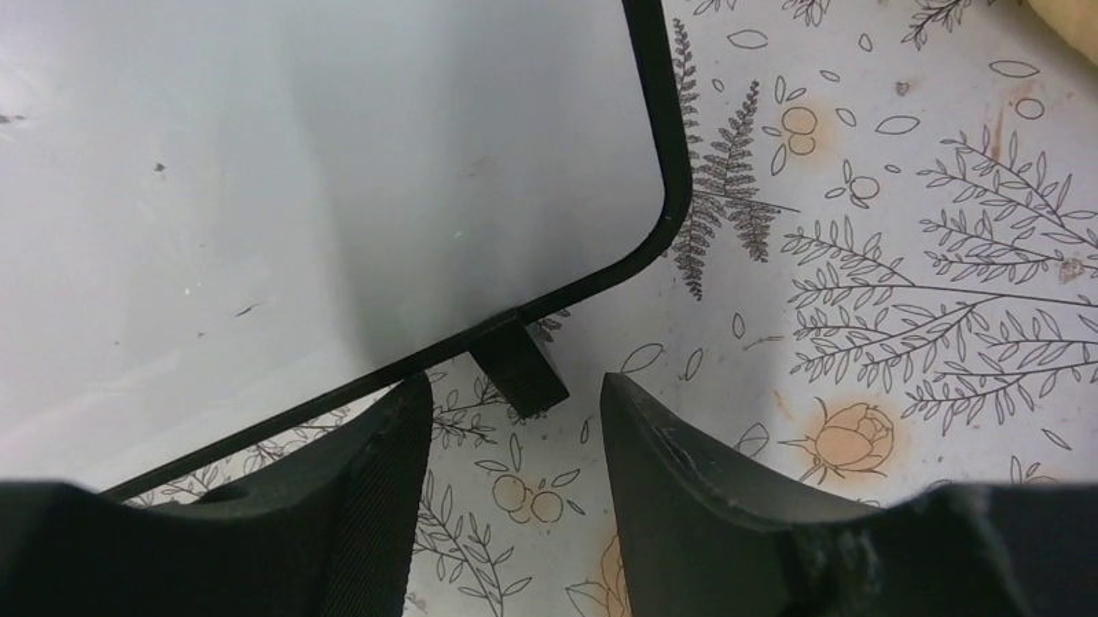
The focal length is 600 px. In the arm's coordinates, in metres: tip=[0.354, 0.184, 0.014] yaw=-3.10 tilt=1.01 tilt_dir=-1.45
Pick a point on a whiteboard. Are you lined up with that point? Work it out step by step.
Whiteboard: pixel (278, 171)
Spot straight below the gripper: (517, 387)
Gap right in the picture ≈ -0.028 m
Gap up in the picture ≈ 0.033 m
Picture right, in the arm's axes = (cos(yaw), sin(yaw)) = (cos(-3.10), sin(-3.10)) = (-0.999, -0.042)
Picture up, in the arm's axes = (-sin(yaw), cos(yaw)) = (0.042, -0.999)
Move = gap right × picture right + gap up × picture up = -0.028 × (-0.999, -0.042) + 0.033 × (0.042, -0.999) = (0.029, -0.032) m
Target = tip + move = (0.354, 0.184) + (0.029, -0.032) = (0.383, 0.152) m
Length of the move = √(0.029² + (-0.032)²) = 0.043 m
Lined up (within 0.02 m)? 0.043 ≥ 0.02, so no
